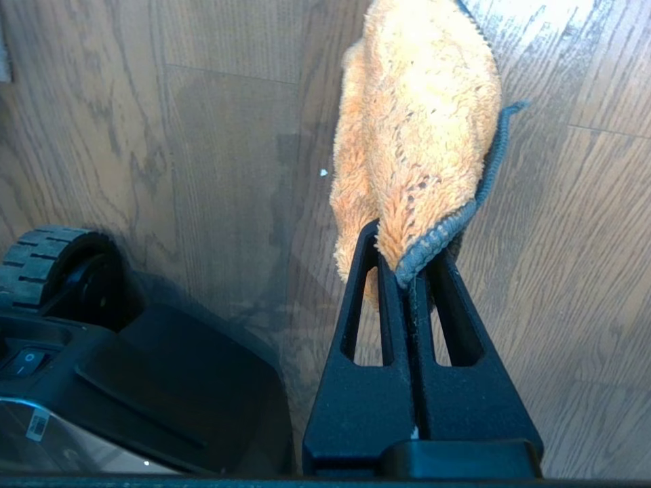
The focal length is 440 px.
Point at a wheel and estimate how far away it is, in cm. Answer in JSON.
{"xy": [45, 255], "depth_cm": 40.9}
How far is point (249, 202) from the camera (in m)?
0.471
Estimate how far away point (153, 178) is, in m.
0.465
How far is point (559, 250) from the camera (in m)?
0.472
